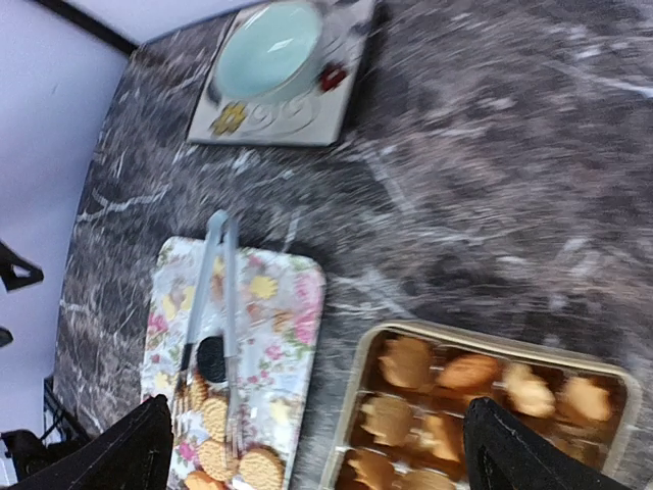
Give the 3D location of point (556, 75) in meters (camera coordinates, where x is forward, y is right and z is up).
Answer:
(0.228, 0.206, 0.147)

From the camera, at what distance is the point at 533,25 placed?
0.240 m

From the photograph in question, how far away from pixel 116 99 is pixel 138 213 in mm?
292

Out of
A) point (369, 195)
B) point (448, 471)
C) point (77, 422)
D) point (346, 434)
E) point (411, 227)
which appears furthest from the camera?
point (77, 422)

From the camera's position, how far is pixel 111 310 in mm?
436

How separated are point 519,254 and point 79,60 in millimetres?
778

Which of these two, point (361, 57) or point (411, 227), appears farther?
point (361, 57)

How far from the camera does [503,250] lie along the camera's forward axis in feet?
0.768

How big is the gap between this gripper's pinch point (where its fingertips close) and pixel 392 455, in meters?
0.150

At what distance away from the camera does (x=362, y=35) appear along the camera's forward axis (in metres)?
0.302

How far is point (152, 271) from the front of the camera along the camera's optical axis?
403 mm

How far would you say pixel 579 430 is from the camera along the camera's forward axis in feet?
0.504

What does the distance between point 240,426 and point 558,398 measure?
0.272 m

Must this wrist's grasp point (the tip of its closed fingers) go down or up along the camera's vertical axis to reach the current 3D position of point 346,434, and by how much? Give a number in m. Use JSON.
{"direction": "down", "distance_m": 0.077}

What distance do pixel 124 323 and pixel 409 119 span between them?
42.4 centimetres

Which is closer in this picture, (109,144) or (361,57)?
(361,57)

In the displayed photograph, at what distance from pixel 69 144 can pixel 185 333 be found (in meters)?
0.482

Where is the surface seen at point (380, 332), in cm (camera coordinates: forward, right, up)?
(21.3, 4.0, -5.4)

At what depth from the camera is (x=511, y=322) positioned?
223mm

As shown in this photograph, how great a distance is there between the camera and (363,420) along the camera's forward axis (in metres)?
0.214

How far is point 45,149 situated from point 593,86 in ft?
2.615

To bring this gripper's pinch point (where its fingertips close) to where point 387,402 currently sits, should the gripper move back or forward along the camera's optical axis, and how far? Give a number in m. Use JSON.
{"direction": "forward", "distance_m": 0.118}

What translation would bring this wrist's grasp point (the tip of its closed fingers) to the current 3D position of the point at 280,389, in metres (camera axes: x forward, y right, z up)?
(0.199, -0.033, -0.076)

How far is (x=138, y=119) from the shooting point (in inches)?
19.23

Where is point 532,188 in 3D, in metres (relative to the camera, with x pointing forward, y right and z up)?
(0.230, 0.164, 0.044)

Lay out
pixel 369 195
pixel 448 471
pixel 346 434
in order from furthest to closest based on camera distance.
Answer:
pixel 369 195, pixel 346 434, pixel 448 471
